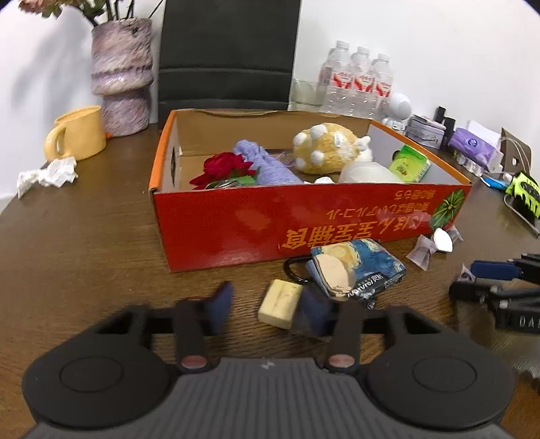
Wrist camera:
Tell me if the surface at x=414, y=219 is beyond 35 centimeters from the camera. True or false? false
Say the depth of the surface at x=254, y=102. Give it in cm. about 44.8 centimeters
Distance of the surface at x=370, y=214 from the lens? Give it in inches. about 7.7 inches
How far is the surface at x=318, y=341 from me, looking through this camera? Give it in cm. about 15.0 centimeters
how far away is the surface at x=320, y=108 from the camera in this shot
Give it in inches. about 21.6 inches
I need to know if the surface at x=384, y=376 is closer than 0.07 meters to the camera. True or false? true
